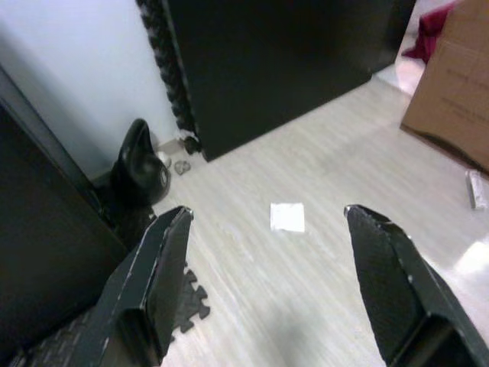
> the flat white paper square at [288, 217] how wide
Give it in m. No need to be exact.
0.10
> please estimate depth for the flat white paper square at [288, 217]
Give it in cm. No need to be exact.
92
